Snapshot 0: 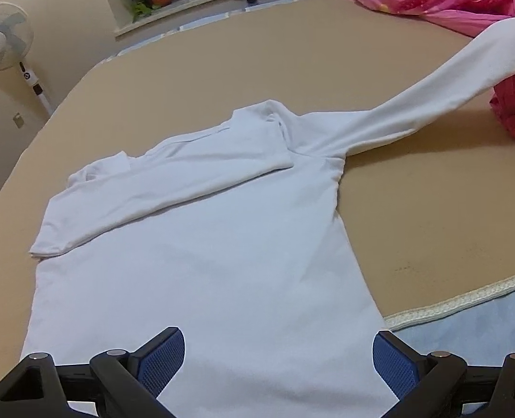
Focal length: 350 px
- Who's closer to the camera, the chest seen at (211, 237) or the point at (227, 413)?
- the point at (227, 413)
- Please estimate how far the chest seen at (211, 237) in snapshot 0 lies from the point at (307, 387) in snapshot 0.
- about 23.3 cm
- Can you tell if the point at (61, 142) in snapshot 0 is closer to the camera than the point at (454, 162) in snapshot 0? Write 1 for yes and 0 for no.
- 0
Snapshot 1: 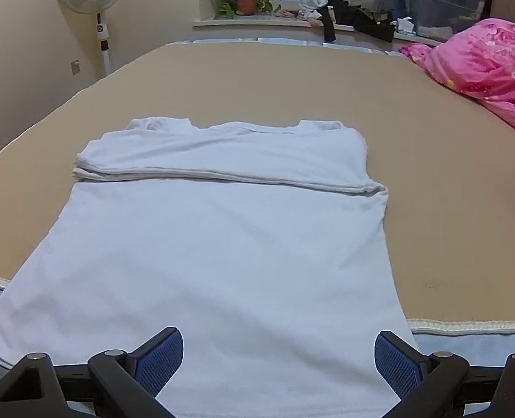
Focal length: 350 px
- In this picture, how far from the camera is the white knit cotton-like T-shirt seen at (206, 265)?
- about 40.5 cm
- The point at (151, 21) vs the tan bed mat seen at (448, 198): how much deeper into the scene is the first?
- about 161.3 cm
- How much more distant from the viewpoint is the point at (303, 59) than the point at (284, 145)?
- about 70.0 cm
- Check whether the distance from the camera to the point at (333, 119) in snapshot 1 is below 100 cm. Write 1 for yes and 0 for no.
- 1
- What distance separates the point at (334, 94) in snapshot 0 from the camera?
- about 68.3 cm
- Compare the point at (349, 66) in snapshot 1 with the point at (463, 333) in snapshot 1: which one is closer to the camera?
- the point at (463, 333) in snapshot 1
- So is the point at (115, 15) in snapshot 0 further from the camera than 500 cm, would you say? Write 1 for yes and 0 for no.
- 0
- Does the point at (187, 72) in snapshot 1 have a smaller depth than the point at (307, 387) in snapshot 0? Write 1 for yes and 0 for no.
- 0
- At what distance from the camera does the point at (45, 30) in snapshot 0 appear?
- about 182.9 cm
